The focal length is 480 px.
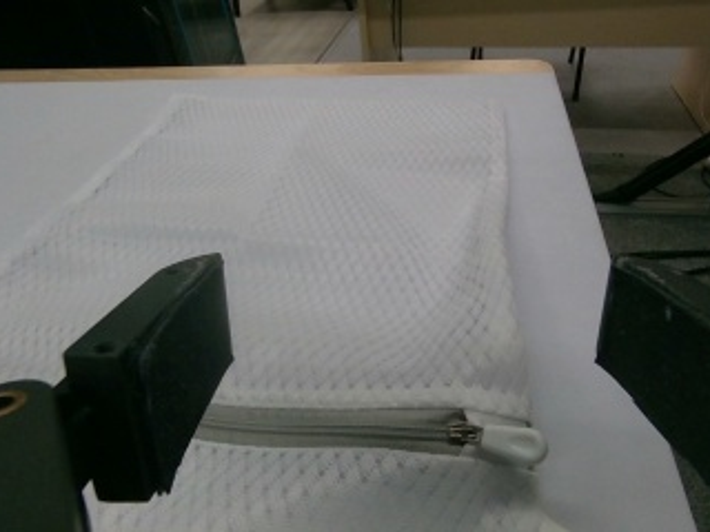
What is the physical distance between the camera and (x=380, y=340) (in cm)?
21.2

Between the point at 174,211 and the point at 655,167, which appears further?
the point at 655,167

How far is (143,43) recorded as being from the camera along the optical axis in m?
1.268

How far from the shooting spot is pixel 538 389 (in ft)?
0.594

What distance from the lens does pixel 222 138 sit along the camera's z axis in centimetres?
38.1

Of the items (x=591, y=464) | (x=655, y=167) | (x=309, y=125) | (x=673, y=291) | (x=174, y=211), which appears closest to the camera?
(x=673, y=291)

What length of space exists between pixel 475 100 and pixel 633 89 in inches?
62.98

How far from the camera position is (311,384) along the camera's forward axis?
0.200m

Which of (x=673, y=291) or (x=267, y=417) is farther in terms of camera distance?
(x=267, y=417)

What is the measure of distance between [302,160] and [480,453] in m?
0.237

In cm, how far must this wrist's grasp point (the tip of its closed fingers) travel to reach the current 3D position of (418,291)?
12.0

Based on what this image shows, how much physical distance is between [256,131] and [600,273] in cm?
27.3

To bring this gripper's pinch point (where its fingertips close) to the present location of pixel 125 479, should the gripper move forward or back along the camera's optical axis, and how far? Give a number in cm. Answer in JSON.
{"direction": "back", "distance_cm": 4.2}

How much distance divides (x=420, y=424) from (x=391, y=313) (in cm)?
5.9

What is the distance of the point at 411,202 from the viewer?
287 mm

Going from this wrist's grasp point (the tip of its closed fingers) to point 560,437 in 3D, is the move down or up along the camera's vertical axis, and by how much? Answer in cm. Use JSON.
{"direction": "down", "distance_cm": 5.4}

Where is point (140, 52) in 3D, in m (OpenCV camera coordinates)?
(-0.550, -0.554, 1.277)

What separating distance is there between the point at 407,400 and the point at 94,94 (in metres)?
0.469

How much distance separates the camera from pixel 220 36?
1578 mm

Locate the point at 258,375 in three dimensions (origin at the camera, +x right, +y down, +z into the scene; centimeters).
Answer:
(-4.0, 4.7, 20.8)

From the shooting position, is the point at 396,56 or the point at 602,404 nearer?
the point at 602,404

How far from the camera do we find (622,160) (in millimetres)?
1318

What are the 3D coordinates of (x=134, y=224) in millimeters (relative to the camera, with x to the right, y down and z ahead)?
(-135, -25, 306)

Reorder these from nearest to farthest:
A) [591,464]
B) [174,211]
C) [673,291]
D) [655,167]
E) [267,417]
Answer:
1. [673,291]
2. [591,464]
3. [267,417]
4. [174,211]
5. [655,167]

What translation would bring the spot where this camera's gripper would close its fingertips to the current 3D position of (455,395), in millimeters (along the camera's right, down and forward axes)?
(22, 43, 72)

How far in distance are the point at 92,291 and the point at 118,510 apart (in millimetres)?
129

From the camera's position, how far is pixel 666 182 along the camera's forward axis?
1232 mm
